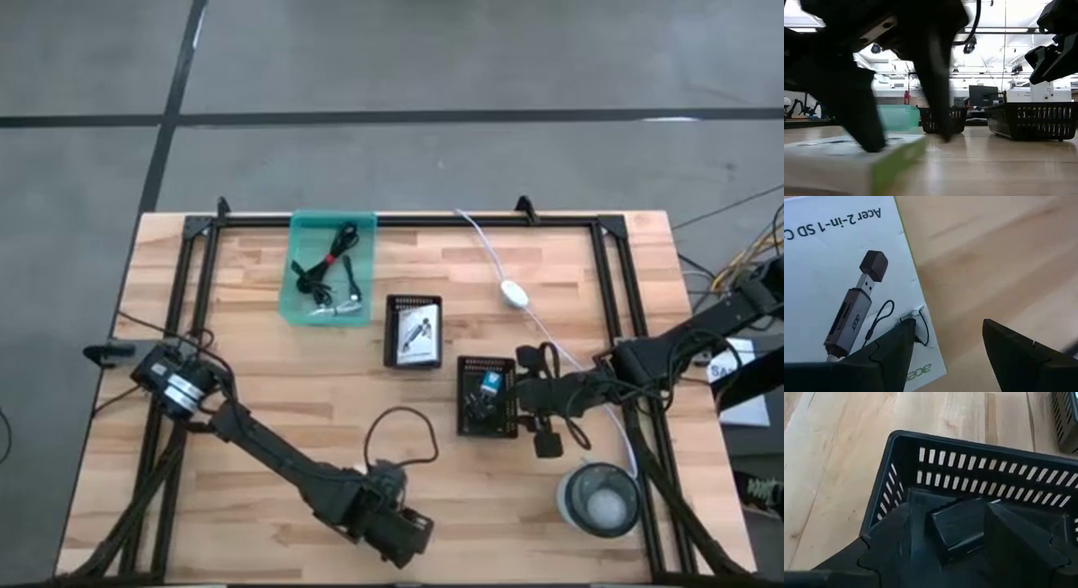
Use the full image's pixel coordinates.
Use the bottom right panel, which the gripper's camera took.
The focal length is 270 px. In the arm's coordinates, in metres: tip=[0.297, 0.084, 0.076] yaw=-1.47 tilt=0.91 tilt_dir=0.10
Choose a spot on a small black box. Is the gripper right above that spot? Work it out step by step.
Small black box: pixel (958, 529)
Where the gripper would land: (943, 566)
Error right in the image ≈ 0.009 m
Error up in the image ≈ 0.017 m
Image right, in the arm's axes = (cos(yaw), sin(yaw)) = (cos(-1.47), sin(-1.47)) = (0.101, -0.995)
Image up, in the arm's axes = (-sin(yaw), cos(yaw)) = (0.995, 0.101)
Move = error right × image right + error up × image up = 0.009 × (0.101, -0.995) + 0.017 × (0.995, 0.101) = (0.018, -0.007) m
Goal = tip + move = (0.297, 0.084) + (0.018, -0.007) = (0.315, 0.077) m
Length of the move = √(0.018² + (-0.007)²) = 0.019 m
Lined up (within 0.02 m)? 0.019 < 0.02, so yes
